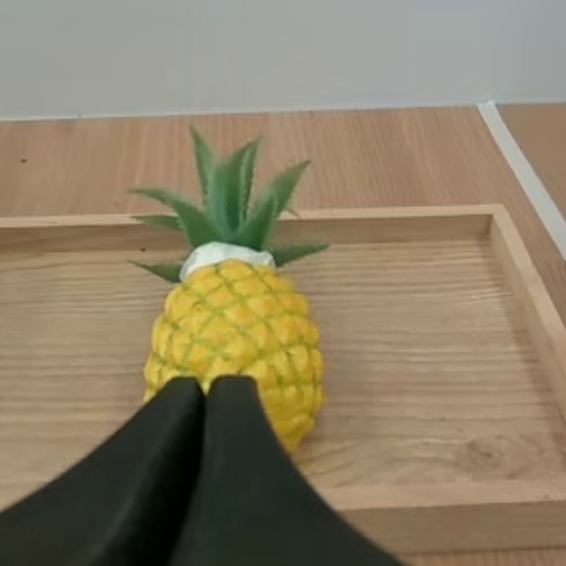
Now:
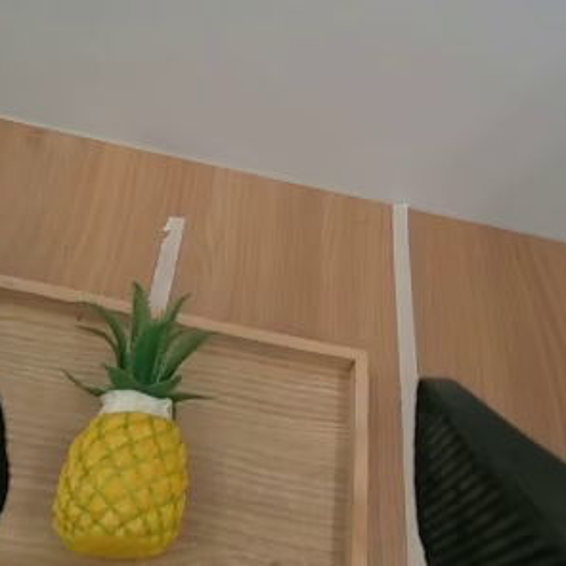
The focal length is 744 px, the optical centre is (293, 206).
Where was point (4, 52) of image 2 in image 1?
[13, 32]
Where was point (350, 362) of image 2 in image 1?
[487, 219]
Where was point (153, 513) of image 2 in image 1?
[280, 355]
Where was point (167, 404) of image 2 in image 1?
[267, 258]
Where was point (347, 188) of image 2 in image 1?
[419, 99]
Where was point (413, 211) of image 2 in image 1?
[502, 105]
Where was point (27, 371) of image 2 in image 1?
[90, 308]
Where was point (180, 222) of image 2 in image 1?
hidden
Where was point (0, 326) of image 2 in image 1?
[50, 272]
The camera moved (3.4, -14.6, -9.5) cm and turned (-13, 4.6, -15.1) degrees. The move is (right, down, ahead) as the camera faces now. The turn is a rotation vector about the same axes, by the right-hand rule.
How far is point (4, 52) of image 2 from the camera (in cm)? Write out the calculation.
Same point in image 1: (13, 32)
Lens distortion: small
Corrected for the turn = (13, 32) rotated by (13, -4.6, 15.1) degrees = (-1, -255)
Parallax in y = -255 − 52 = -307 px
Pixels from centre = -255 − 206 = -461 px
Depth = (focal length × move down − pixels from centre × move ahead) / parallax = (744 × (-14.6) − (-461) × (-9.5)) / (-307) = (-10862.4 − 4379.5) / (-307) = -15241.9 / (-307) = 49.6 cm
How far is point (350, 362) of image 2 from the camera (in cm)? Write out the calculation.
Same point in image 1: (487, 219)
Lens distortion: small
Corrected for the turn = (487, 219) rotated by (13, -4.6, 15.1) degrees = (439, 94)
Parallax in y = 94 − 362 = -268 px
Pixels from centre = 94 − 206 = -112 px
Depth = (focal length × move down − pixels from centre × move ahead) / parallax = (744 × (-14.6) − (-112) × (-9.5)) / (-268) = (-10862.4 − 1064) / (-268) = -11926.4 / (-268) = 44.5 cm
